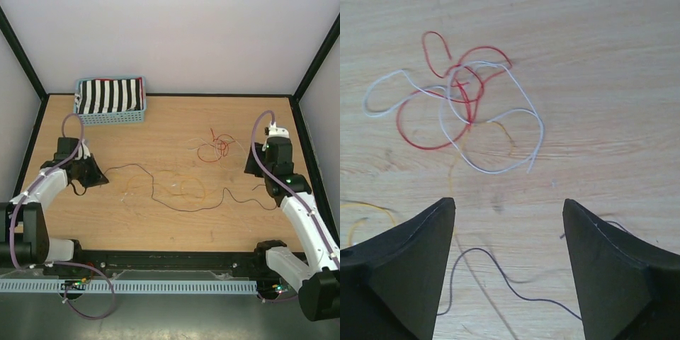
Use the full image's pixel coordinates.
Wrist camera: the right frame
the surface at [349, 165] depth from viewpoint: 38cm
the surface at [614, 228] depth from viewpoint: 10cm
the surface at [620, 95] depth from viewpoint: 34cm
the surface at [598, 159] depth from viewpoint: 33cm
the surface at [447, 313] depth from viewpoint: 33cm
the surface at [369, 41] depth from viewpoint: 40cm
